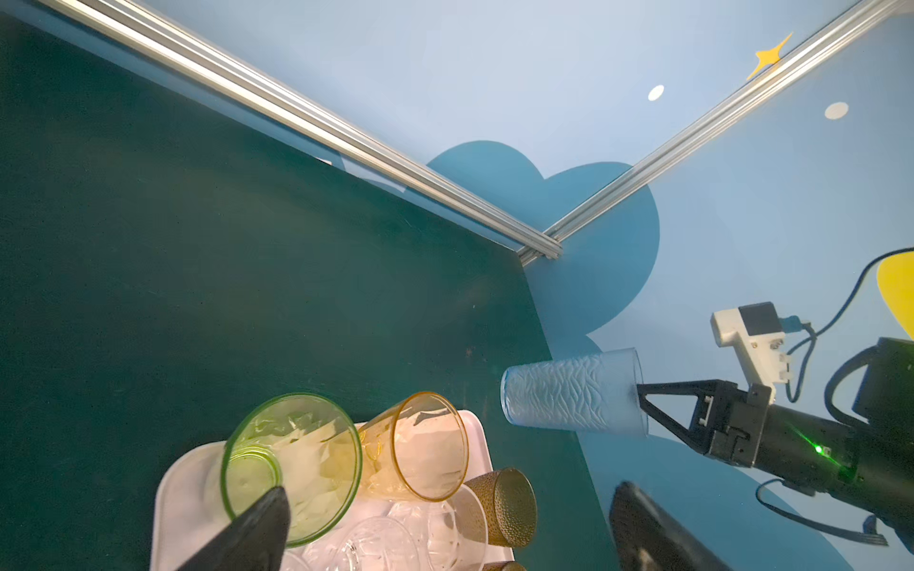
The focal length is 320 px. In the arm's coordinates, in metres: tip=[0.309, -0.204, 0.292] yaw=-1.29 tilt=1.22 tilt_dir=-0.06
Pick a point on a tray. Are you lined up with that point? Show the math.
Tray: at (188, 520)
Spot straight below the gripper: (224, 526)
Gap right in the image ≈ -0.026 m
Gap up in the image ≈ 0.002 m
Image right, in the arm's axes = (cos(yaw), sin(yaw)) = (cos(-1.29), sin(-1.29)) = (0.277, -0.961)
Image up, in the arm's axes = (-sin(yaw), cos(yaw)) = (0.961, 0.277)
Move = gap right × image right + gap up × image up = -0.026 × (0.277, -0.961) + 0.002 × (0.961, 0.277) = (-0.005, 0.026) m
Goal = tip + move = (0.309, -0.204) + (-0.005, 0.026) = (0.304, -0.178) m
Length of the move = √((-0.005)² + 0.026²) = 0.026 m
Lined up (within 0.02 m)? 0.026 ≥ 0.02, so no
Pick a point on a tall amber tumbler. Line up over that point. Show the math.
Tall amber tumbler: at (414, 438)
Spot straight below the gripper: (224, 526)
Gap right in the image ≈ 0.105 m
Gap up in the image ≈ 0.061 m
Image right, in the arm's axes = (cos(yaw), sin(yaw)) = (cos(-1.29), sin(-1.29)) = (0.277, -0.961)
Image up, in the arm's axes = (-sin(yaw), cos(yaw)) = (0.961, 0.277)
Move = gap right × image right + gap up × image up = 0.105 × (0.277, -0.961) + 0.061 × (0.961, 0.277) = (0.088, -0.084) m
Goal = tip + move = (0.309, -0.204) + (0.088, -0.084) = (0.397, -0.288) m
Length of the move = √(0.088² + (-0.084)²) = 0.122 m
Already lined up (within 0.02 m)? 0.122 ≥ 0.02, so no
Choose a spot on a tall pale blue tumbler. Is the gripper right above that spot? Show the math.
Tall pale blue tumbler: at (579, 393)
Spot straight below the gripper: (224, 526)
Gap right in the image ≈ 0.253 m
Gap up in the image ≈ 0.113 m
Image right, in the arm's axes = (cos(yaw), sin(yaw)) = (cos(-1.29), sin(-1.29)) = (0.277, -0.961)
Image up, in the arm's axes = (-sin(yaw), cos(yaw)) = (0.961, 0.277)
Move = gap right × image right + gap up × image up = 0.253 × (0.277, -0.961) + 0.113 × (0.961, 0.277) = (0.179, -0.212) m
Goal = tip + move = (0.309, -0.204) + (0.179, -0.212) = (0.488, -0.416) m
Length of the move = √(0.179² + (-0.212)²) = 0.277 m
Lined up (within 0.02 m)? 0.277 ≥ 0.02, so no
